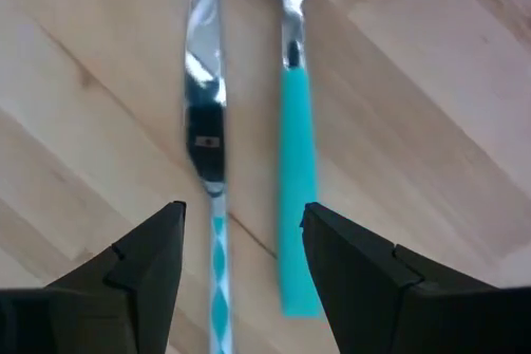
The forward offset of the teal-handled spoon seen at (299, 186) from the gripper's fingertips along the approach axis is 3.9 cm.
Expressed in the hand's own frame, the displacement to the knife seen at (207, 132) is 1.5 cm to the left, 1.4 cm up and 5.3 cm forward.
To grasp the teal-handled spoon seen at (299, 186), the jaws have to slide right.
